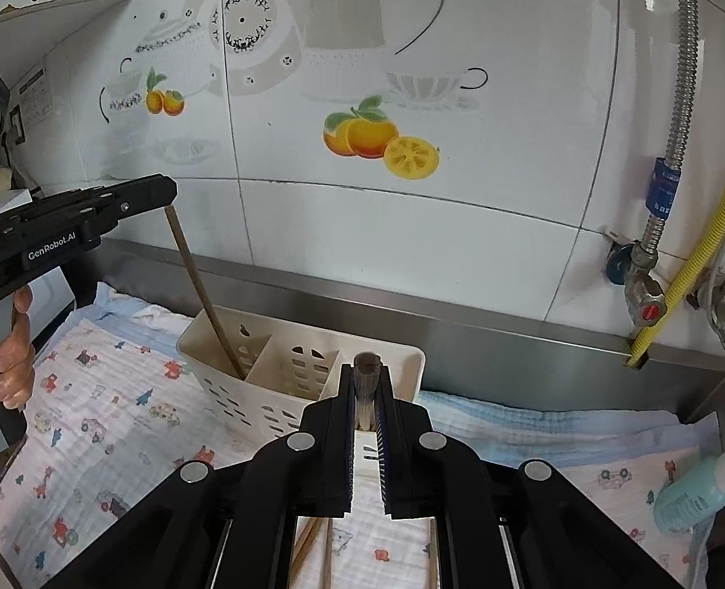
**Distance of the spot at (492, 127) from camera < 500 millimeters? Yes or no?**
yes

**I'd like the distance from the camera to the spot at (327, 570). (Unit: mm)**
227 millimeters, roughly.

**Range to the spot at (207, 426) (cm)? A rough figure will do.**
About 34 centimeters.

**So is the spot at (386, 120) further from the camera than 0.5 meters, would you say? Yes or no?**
no

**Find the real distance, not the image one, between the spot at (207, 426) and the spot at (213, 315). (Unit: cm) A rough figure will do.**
That's roughly 15 centimeters.

